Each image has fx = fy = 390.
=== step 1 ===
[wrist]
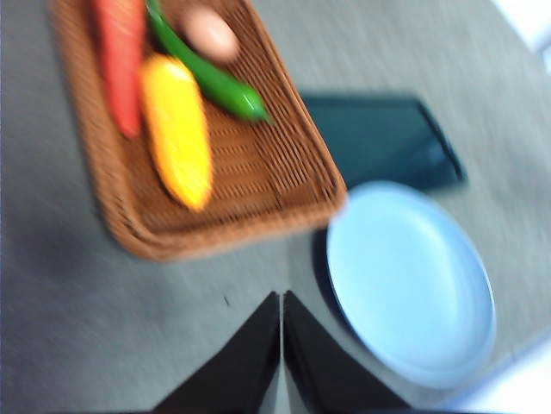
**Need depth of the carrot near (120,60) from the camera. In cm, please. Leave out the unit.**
33.5

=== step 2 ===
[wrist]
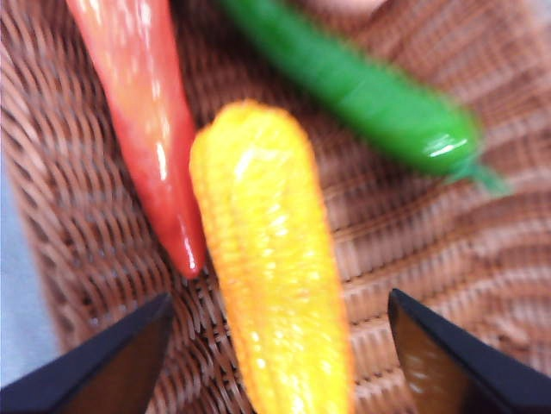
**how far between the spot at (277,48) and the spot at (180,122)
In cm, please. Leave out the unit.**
5.7

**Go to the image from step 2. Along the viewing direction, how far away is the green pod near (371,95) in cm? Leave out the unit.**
16.6

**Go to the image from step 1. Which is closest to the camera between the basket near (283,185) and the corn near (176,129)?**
corn

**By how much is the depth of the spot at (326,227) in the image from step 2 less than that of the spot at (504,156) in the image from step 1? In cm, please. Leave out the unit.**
47.2

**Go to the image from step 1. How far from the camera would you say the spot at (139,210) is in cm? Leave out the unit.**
31.2

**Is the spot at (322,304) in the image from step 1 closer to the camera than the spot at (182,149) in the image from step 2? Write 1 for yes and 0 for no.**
0

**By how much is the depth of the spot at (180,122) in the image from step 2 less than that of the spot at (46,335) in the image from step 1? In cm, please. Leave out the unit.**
9.7

